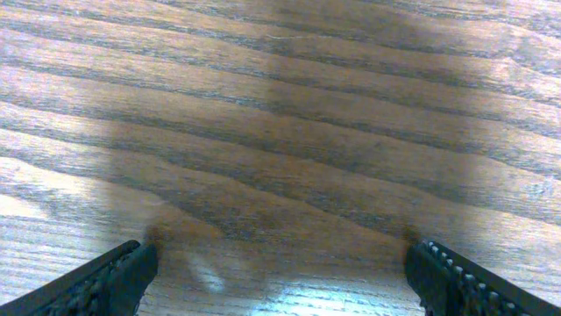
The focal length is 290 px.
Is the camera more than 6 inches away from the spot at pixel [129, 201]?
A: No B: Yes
A: No

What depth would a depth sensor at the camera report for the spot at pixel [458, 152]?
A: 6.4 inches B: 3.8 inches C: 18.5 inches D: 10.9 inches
B: 3.8 inches

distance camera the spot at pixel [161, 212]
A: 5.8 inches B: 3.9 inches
B: 3.9 inches

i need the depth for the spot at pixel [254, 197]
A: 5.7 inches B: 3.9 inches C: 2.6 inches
B: 3.9 inches

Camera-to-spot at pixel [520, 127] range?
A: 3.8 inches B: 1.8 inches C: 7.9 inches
A: 3.8 inches

